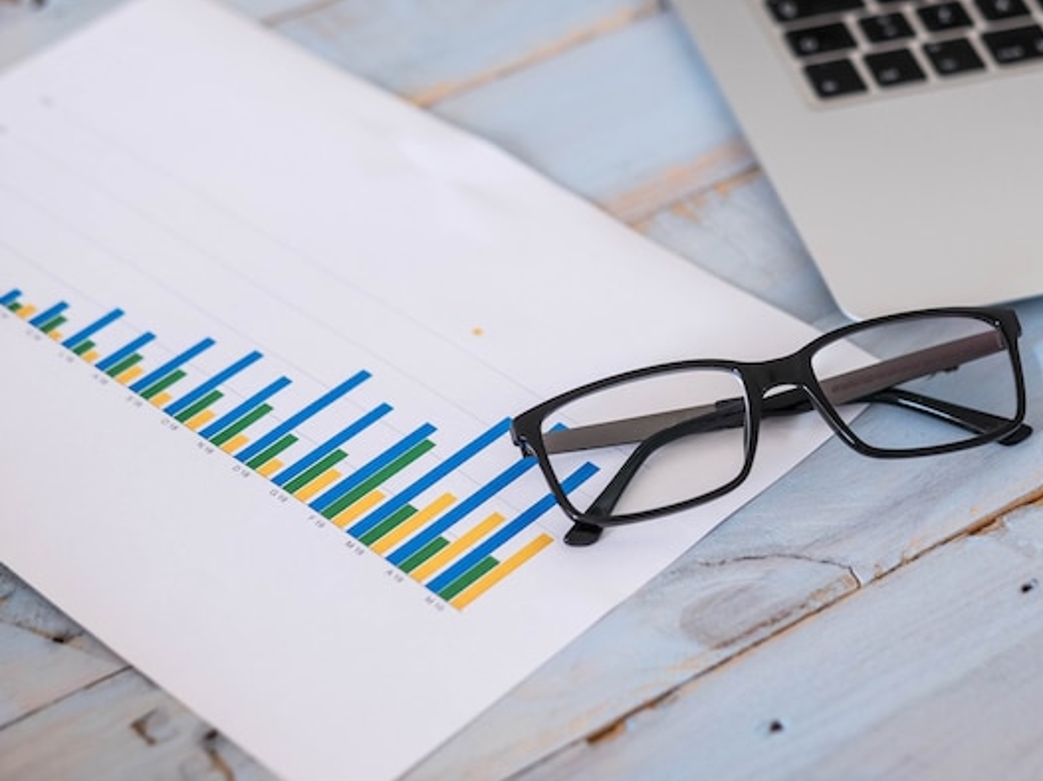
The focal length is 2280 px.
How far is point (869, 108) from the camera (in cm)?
67.1
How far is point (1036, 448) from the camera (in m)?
0.597
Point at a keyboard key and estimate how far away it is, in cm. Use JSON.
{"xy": [815, 2], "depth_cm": 69.4}
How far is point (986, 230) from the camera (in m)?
0.636
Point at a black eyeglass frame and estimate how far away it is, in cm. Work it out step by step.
Pixel: (792, 403)
Endpoints: (522, 450), (1018, 363)
Size in the image = sqrt((1018 - 522)**2 + (450 - 363)**2) = 504 px
Real size ~ 13.1 cm
Depth = focal length * real size / size in the image = 2280 * 13.1 / 504 = 59.3 cm
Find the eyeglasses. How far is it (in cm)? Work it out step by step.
Pixel: (730, 403)
Endpoints: (540, 462), (1020, 359)
Size in the image = sqrt((1020 - 540)**2 + (462 - 359)**2) = 491 px
Real size ~ 13.0 cm
Depth = focal length * real size / size in the image = 2280 * 13.0 / 491 = 60.4 cm
